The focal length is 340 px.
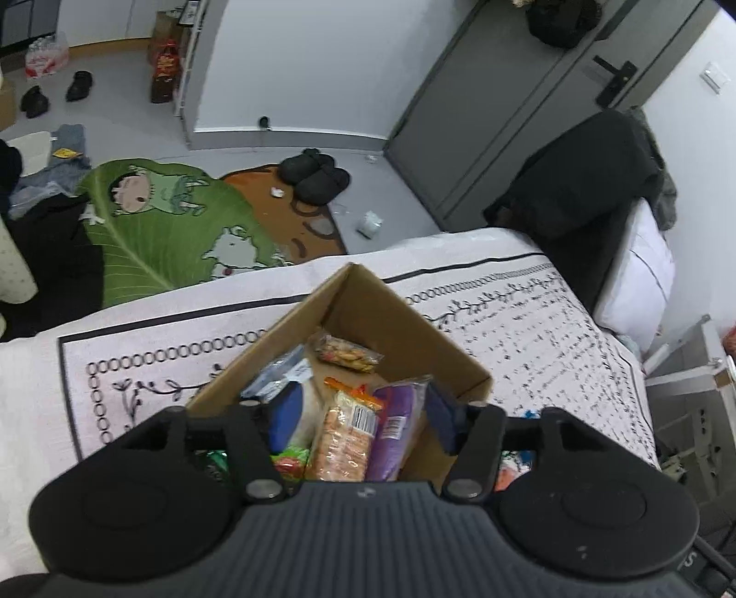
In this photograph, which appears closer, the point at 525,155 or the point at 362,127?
the point at 525,155

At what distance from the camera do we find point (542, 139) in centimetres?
97.7

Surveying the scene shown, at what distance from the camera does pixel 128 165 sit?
860 millimetres

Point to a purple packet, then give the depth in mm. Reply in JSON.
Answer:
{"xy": [393, 432], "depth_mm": 243}

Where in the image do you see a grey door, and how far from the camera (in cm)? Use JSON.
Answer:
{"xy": [506, 106], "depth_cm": 104.0}

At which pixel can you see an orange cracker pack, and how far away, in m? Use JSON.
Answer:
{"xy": [345, 437], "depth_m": 0.222}

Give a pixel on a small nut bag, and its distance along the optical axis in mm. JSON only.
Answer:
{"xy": [345, 352], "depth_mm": 306}

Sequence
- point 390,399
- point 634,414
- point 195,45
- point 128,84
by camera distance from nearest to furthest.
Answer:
point 390,399, point 634,414, point 195,45, point 128,84

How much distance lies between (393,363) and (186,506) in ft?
0.88

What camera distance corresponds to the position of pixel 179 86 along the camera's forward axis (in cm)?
100.7

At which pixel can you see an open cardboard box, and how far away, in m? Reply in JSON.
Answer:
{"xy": [395, 318], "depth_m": 0.284}

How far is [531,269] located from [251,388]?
1.745ft

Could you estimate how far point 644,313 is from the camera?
588mm

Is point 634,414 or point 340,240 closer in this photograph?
point 634,414

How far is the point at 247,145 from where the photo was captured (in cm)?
113.9

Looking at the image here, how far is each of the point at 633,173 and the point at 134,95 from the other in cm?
178.0

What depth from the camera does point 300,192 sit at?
43.26 inches

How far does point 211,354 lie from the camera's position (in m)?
0.27

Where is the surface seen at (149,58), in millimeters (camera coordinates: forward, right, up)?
(1186, -1155, 1329)

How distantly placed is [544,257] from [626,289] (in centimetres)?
19.2

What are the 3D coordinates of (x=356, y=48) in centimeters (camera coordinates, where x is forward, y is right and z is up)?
(99.3, -3.2, 94.2)

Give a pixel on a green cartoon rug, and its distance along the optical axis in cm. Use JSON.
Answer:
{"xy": [160, 231], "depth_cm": 80.6}

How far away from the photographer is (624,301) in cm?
54.5
